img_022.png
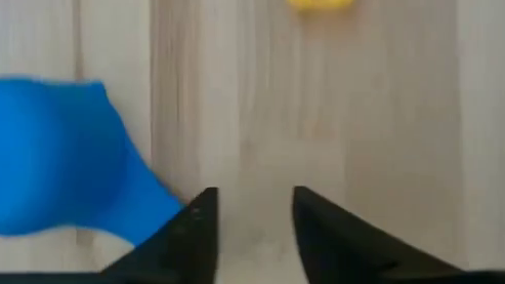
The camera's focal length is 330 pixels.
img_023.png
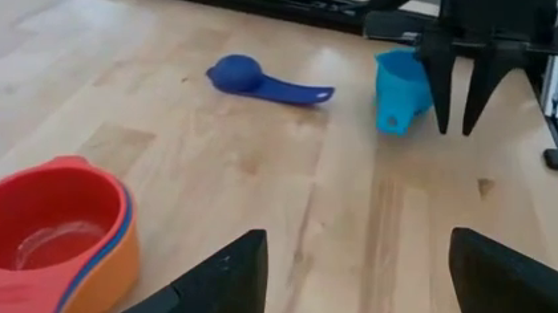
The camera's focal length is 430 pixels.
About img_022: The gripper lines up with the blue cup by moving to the left.
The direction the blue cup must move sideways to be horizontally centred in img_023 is left.
